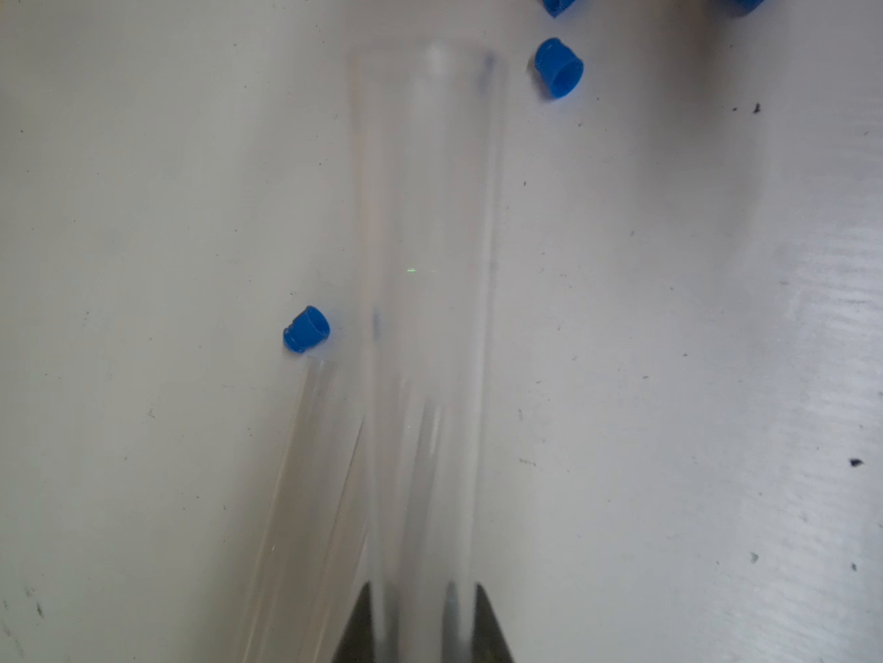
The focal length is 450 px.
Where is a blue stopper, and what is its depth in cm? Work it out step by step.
Location: (305, 330)
Opposite edges: (288, 349), (325, 316)
Size in the image = sqrt((325 - 288)^2 + (349 - 316)^2) = 50 px
True size ≈ 2.3 cm
Depth = focal length * true size / size in the image = 450 * 2.3 / 50 = 20.7 cm
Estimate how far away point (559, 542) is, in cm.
17.5
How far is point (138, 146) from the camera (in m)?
0.294
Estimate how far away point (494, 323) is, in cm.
19.7
